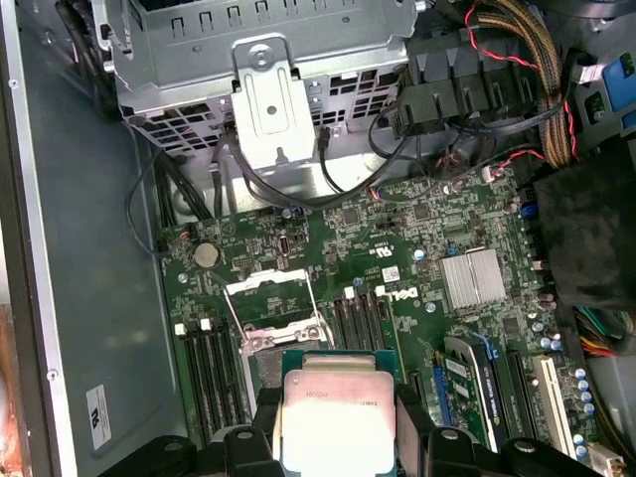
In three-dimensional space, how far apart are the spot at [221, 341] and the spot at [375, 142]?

21.3 cm

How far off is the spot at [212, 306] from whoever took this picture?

32.3 cm

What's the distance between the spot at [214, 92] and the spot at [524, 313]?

29.0 cm

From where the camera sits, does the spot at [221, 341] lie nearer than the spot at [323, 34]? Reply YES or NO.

NO

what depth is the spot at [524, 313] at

31.9 cm

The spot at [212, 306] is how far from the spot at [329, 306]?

9.6 cm

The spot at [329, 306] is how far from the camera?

32.1 cm

